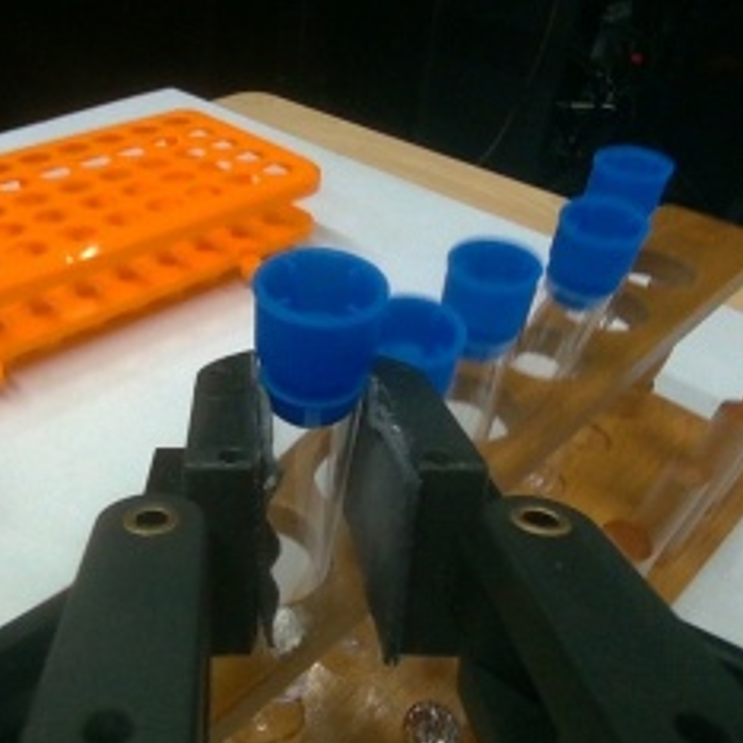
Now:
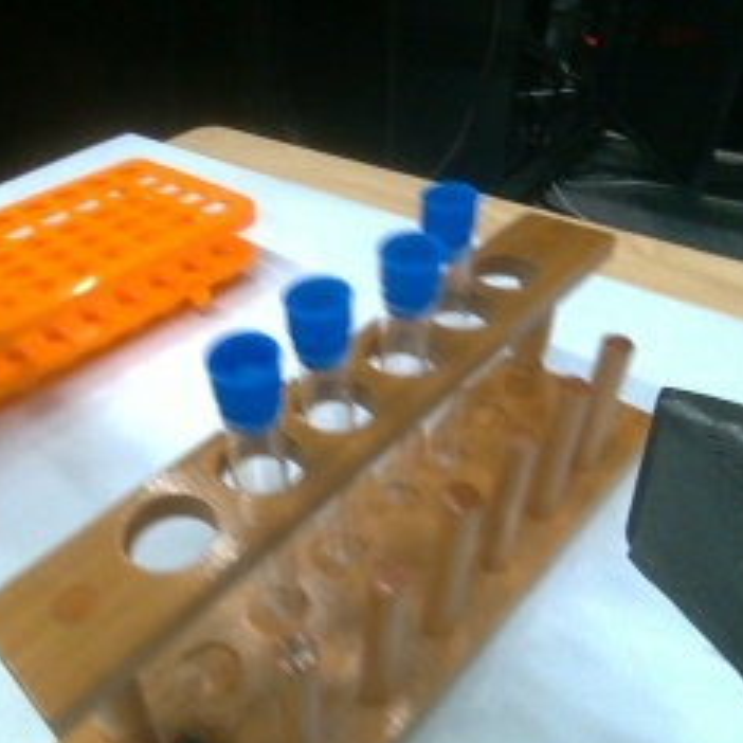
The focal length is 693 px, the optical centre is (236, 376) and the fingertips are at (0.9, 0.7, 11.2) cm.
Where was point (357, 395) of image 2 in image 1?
[499, 399]
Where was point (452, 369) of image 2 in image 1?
[607, 377]
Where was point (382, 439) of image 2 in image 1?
[533, 451]
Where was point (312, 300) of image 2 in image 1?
[491, 265]
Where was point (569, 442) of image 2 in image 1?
[725, 477]
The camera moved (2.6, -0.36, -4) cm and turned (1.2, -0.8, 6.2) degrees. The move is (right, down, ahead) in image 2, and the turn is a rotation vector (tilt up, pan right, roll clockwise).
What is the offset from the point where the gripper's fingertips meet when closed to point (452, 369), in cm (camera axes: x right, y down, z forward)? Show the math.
Match in image 1: (607, 377)
Lens distortion: small
Without the rotation = (607, 377) rotated by (-1.2, 0.8, -6.2) degrees = (618, 351)
Disparity in x = 618 - 452 = 166 px
Pixels from centre = 618 - 236 = 382 px
Depth = (focal length × move right - pixels from centre × move ahead) / disparity = (693 × 2.6 - 382 × (-4)) / 166 = (1801.8 - (-1528)) / 166 = 3329.8 / 166 = 20.1 cm
Right of the camera = (x - centre x) × depth / focal length = (452 - 236) × 20.1 / 693 = 6.3 cm
Down from the camera = (y - centre y) × depth / focal length = (369 - 376) × 20.1 / 693 = -0.2 cm
Offset = (right, down, depth) - fingertips = (6.3, -0.2, 20.1) - (0.9, 0.7, 11.2) = (5.4, -0.9, 8.9) cm
Is that point where the fingertips would close? no
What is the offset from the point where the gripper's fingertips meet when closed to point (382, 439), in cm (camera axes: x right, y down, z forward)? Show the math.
Match in image 1: (533, 451)
Lens distortion: small
Without the rotation = (533, 451) rotated by (-1.2, 0.8, -6.2) degrees = (552, 433)
Disparity in x = 552 - 382 = 170 px
Pixels from centre = 552 - 236 = 316 px
Depth = (focal length × move right - pixels from centre × move ahead) / disparity = (693 × 2.6 - 316 × (-4)) / 170 = (1801.8 - (-1264)) / 170 = 3065.8 / 170 = 18.0 cm
Right of the camera = (x - centre x) × depth / focal length = (382 - 236) × 18.0 / 693 = 3.8 cm
Down from the camera = (y - centre y) × depth / focal length = (439 - 376) × 18.0 / 693 = 1.6 cm
Offset = (right, down, depth) - fingertips = (3.8, 1.6, 18.0) - (0.9, 0.7, 11.2) = (2.9, 0.9, 6.8) cm
Is that point where the fingertips would close? no
